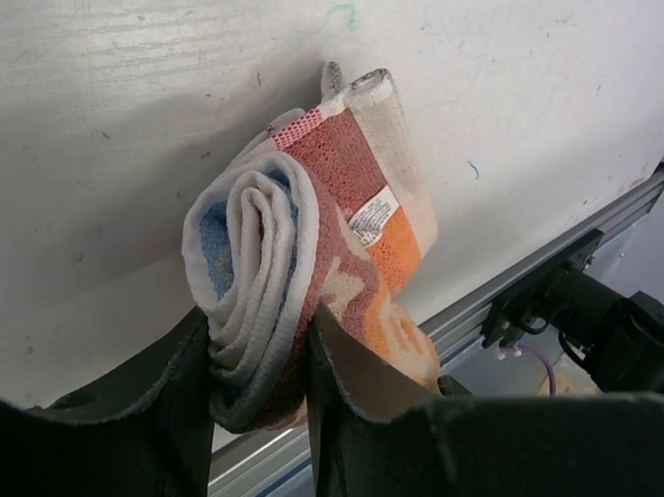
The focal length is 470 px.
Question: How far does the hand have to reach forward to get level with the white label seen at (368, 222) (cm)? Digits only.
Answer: 3.4

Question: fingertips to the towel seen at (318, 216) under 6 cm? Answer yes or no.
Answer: yes

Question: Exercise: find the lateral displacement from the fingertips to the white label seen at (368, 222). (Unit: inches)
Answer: 1.5 to the right

